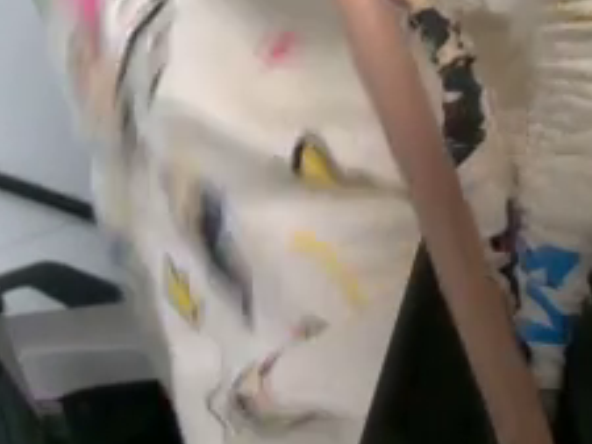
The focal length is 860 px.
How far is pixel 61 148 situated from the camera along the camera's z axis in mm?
1133

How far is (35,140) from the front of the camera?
3.733 feet

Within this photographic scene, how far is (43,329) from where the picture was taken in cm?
82.1

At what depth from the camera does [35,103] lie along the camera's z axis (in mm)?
1151
